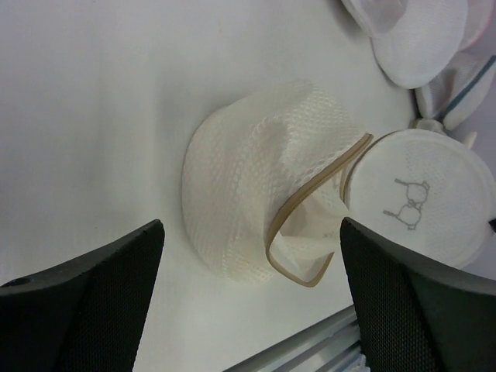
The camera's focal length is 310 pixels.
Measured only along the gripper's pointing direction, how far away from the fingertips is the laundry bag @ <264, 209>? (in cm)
3.5
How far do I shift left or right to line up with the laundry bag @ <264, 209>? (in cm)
1.0 right
